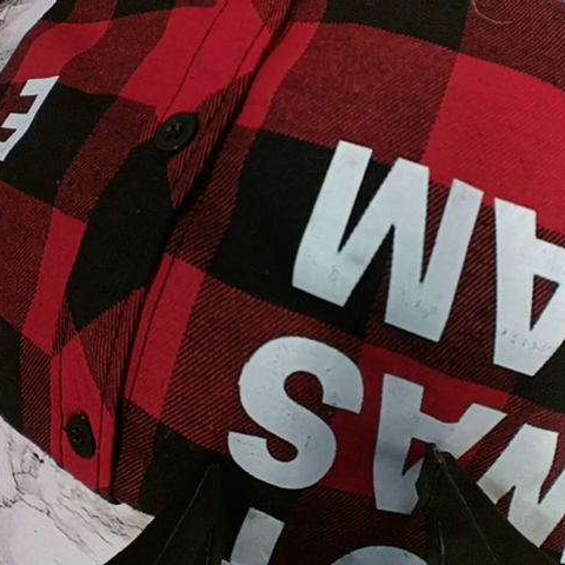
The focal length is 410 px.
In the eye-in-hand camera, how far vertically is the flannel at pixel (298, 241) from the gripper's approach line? up by 56 mm
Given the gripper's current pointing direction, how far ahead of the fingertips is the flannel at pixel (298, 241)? 23 mm
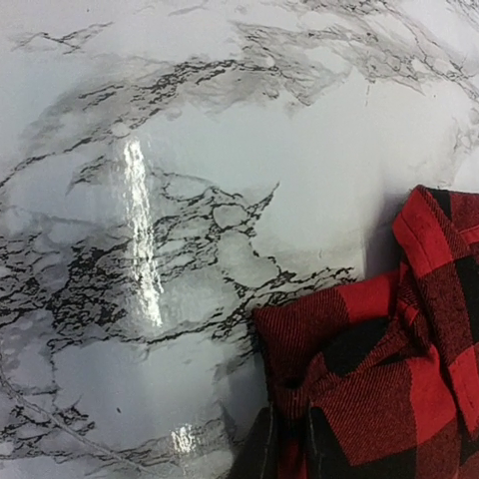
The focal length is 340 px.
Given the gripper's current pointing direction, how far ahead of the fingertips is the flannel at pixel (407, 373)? 18 mm
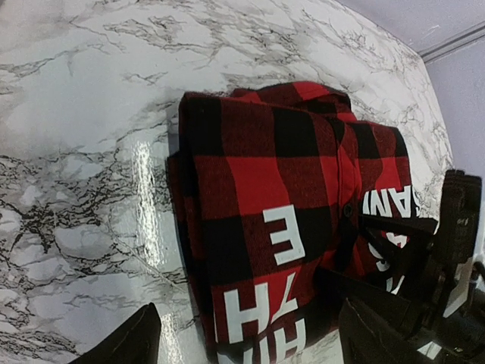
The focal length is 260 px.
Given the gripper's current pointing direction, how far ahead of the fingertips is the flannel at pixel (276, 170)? 98 mm
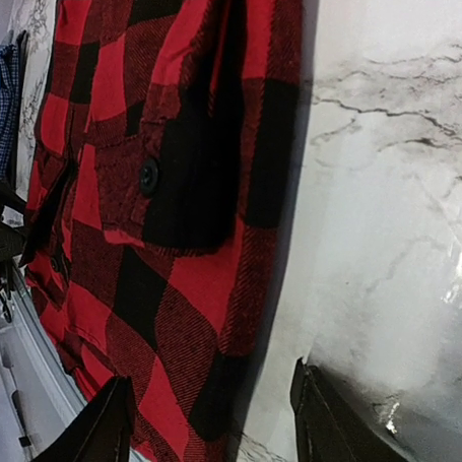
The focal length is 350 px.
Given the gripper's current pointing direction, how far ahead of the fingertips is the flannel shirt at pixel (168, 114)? 44 mm
